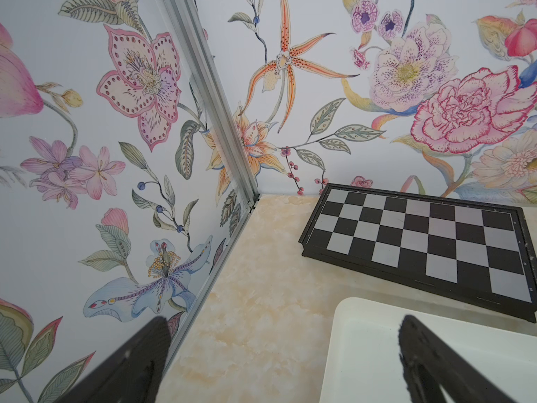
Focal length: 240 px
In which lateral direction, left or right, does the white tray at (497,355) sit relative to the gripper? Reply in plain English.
It's right for the white tray at (497,355).
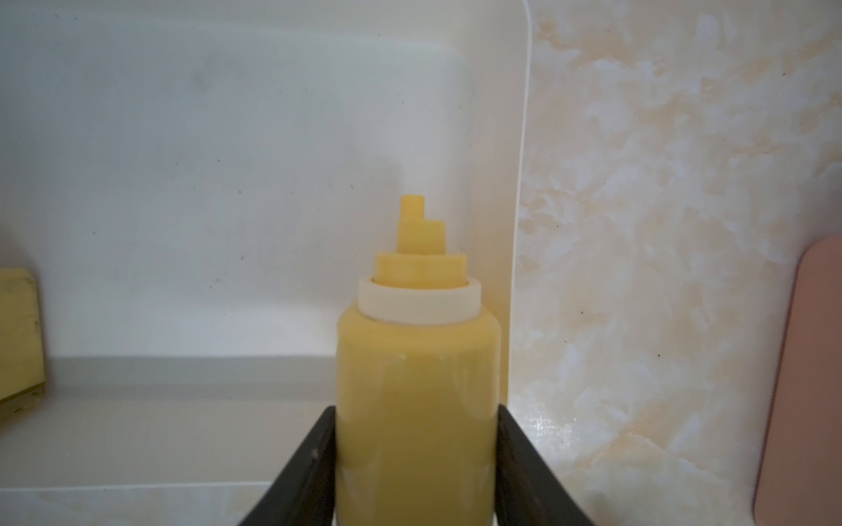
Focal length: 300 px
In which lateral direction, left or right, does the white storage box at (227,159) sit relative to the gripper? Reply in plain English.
It's left for the white storage box at (227,159).
